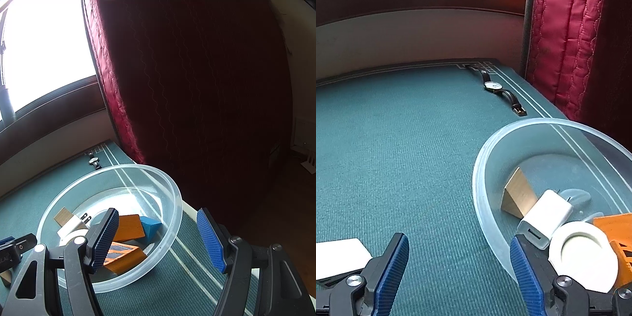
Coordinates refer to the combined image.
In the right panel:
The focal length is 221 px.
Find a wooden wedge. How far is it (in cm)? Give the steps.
Position in the image: (518, 196)
Opposite edges: (508, 213), (528, 182)
Apparent size = sqrt((528 - 508)**2 + (213 - 182)**2) = 37 px
Actual size ~ 3.3 cm
Depth = focal length * actual size / apparent size = 221 * 3.3 / 37 = 19.7 cm
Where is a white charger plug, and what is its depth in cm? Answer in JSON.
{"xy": [545, 219], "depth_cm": 16.3}
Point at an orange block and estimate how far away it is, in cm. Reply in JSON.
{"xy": [618, 228], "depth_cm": 15.3}
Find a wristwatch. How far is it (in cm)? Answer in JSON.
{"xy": [495, 86], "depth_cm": 35.0}
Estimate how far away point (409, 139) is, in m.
0.254
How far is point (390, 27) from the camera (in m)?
0.352
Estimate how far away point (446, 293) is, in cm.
14.5
